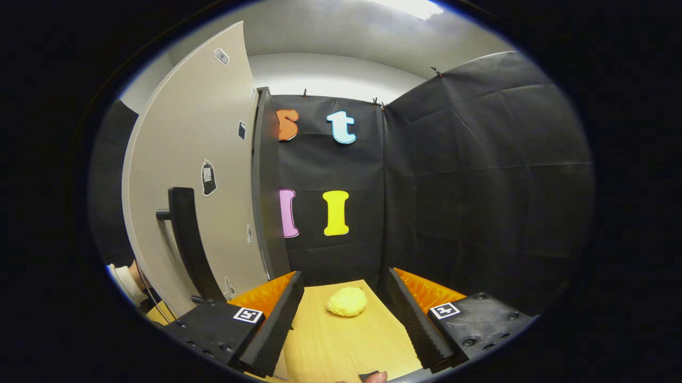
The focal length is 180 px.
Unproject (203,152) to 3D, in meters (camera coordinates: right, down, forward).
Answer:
(-0.160, -0.057, 0.142)

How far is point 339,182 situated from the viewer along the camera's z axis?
0.912m

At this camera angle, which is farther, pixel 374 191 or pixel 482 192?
pixel 374 191

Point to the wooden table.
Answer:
(330, 346)

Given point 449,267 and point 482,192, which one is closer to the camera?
point 482,192

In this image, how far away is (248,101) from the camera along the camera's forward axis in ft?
0.876

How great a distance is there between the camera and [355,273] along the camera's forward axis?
3.035 ft

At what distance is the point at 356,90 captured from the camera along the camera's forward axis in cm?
102.0

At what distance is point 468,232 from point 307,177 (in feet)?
2.577

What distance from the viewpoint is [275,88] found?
2.845 feet

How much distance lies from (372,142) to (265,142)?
2.410 feet

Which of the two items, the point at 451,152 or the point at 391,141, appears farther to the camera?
the point at 391,141

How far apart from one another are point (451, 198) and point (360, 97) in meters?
0.968

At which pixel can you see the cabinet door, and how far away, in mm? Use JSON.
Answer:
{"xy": [197, 175], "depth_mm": 131}

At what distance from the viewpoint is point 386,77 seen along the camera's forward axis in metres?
1.147

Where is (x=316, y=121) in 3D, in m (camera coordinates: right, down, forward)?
(-0.150, -0.484, 0.880)

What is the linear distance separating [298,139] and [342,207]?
48.0 cm

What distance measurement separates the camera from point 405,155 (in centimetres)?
82.4

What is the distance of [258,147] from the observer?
336 millimetres
